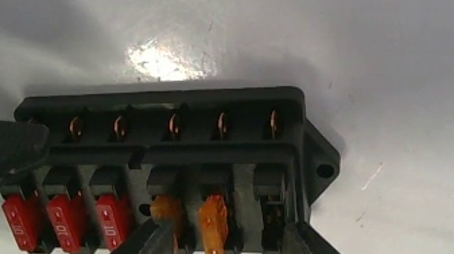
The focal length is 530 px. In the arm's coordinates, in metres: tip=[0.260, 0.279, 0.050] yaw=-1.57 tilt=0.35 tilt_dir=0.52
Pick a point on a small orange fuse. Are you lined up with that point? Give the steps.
Small orange fuse: at (213, 210)
Spot straight below the gripper: (216, 230)
Offset right in the picture ≈ -0.001 m
Offset up in the picture ≈ 0.007 m
Picture right, in the arm's axes = (cos(yaw), sin(yaw)) = (cos(-1.57), sin(-1.57)) = (0.001, -1.000)
Picture up, in the arm's axes = (-sin(yaw), cos(yaw)) = (1.000, 0.001)
Move = offset right · picture right + offset up · picture up = -0.001 · (0.001, -1.000) + 0.007 · (1.000, 0.001) = (0.007, 0.001) m
Goal = tip + move = (0.260, 0.279) + (0.007, 0.001) = (0.267, 0.280) m
Length of the move = √(0.007² + 0.001²) = 0.007 m
Lined up (within 0.02 m)? 0.007 < 0.02, so yes
